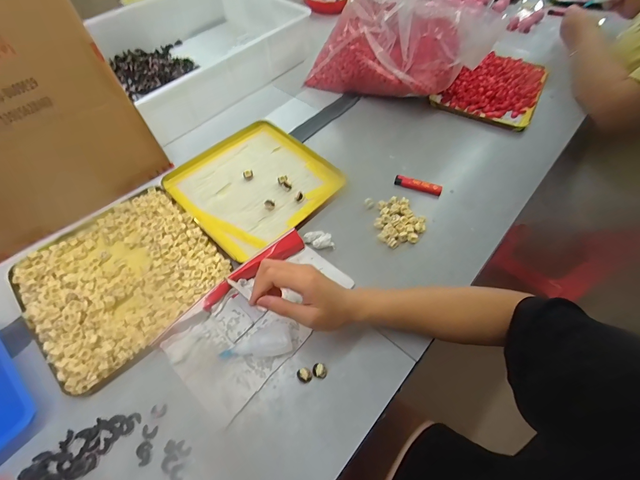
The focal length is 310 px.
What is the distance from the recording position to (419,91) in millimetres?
580

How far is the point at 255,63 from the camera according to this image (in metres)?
0.64

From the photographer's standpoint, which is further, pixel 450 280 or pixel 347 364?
pixel 450 280

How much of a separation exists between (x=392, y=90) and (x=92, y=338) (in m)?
0.63

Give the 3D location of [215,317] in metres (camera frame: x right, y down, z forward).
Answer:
(-0.139, 0.103, 0.414)

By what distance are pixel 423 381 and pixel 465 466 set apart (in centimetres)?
26.6

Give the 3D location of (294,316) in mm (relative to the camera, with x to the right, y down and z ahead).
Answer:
(-27, 82, 334)

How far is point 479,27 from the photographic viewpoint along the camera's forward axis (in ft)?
1.78

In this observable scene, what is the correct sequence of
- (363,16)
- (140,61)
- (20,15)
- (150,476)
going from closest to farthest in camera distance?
1. (150,476)
2. (20,15)
3. (363,16)
4. (140,61)

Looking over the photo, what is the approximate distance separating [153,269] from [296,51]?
0.59 m

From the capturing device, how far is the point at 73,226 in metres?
0.49

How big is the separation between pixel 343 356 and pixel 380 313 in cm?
7.5

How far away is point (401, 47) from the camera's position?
0.52 metres

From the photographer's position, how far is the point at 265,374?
379 mm

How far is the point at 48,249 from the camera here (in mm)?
462

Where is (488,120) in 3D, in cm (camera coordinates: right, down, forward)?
(32.5, -23.1, 60.0)

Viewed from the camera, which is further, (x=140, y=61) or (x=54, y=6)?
(x=140, y=61)

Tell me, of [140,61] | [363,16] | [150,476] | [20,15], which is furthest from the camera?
[140,61]

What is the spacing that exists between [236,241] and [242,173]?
0.451 feet

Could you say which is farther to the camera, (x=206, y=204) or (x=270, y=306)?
(x=206, y=204)

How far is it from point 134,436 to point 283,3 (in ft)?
2.89

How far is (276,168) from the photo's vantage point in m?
0.56

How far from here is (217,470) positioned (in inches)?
13.04
